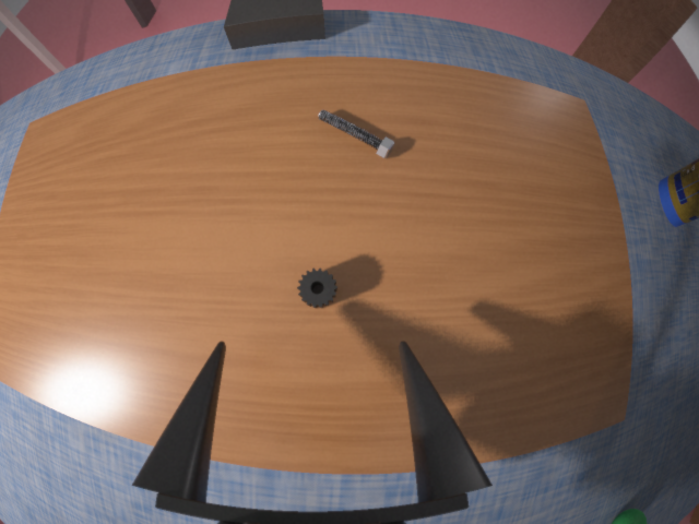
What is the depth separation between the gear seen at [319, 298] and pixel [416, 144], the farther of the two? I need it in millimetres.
approx. 40mm
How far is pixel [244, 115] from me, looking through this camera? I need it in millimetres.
approx. 195mm
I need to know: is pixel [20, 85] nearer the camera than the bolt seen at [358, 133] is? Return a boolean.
false
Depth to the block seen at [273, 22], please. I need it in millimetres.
approx. 188mm
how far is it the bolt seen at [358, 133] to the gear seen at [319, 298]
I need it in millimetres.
approx. 107mm
